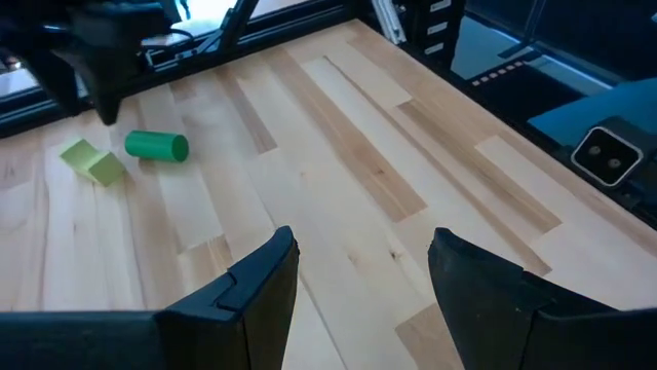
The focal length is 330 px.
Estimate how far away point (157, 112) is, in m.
0.43
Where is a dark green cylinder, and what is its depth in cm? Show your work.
Position in the image: (149, 145)
Endpoints: (125, 142), (188, 149)
Apparent size = √((188 - 125)² + (149 - 142)²) = 63 px
Real size ≈ 6.6 cm
Depth = focal length · real size / apparent size = 330 · 6.6 / 63 = 34.6 cm
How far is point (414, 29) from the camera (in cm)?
61.0
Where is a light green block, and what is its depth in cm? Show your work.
Position in the image: (94, 163)
Endpoints: (64, 148), (120, 176)
Apparent size = √((120 - 64)² + (176 - 148)²) = 63 px
Real size ≈ 6.6 cm
Depth = focal length · real size / apparent size = 330 · 6.6 / 63 = 34.6 cm
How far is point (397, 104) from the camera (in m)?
0.40
